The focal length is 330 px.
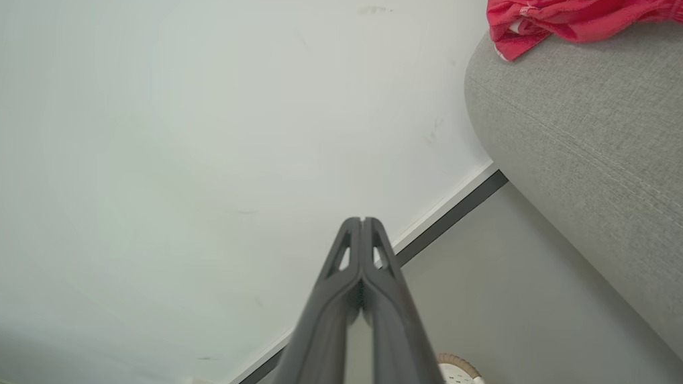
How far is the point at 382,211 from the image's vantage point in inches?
27.27

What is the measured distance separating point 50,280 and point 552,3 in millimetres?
994

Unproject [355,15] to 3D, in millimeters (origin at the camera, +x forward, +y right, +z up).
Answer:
(499, 21, 268)

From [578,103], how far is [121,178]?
0.691 m

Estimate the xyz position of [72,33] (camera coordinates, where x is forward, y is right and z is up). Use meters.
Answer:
(0.487, -0.391, 0.229)

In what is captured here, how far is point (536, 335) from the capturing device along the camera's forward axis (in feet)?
1.522

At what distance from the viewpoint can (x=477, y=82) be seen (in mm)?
375

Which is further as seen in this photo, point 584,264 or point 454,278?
point 454,278

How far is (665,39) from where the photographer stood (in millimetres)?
180

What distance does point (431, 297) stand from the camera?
0.663 meters

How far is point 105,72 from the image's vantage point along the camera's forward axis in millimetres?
517

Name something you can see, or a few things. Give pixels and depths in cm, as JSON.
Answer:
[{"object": "seat", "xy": [643, 139], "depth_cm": 17.8}]

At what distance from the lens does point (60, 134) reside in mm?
560

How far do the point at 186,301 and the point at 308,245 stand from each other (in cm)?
33.2

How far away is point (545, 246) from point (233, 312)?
71.8 cm

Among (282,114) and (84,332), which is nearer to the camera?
(282,114)

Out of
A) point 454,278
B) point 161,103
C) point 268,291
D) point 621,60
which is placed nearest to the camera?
point 621,60

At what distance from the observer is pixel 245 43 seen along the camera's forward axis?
1.678 feet
